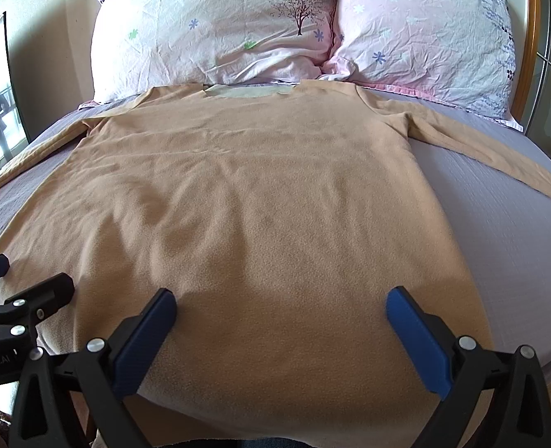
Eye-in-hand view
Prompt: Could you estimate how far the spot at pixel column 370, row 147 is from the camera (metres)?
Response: 0.205 m

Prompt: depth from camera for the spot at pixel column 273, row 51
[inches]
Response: 14.4 in

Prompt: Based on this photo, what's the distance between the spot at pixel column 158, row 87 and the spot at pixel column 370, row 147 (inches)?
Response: 14.8 in

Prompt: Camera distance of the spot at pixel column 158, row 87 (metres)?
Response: 0.367 m

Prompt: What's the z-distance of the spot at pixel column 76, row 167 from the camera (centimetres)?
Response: 19.5 cm

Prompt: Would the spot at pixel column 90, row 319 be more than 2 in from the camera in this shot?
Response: yep

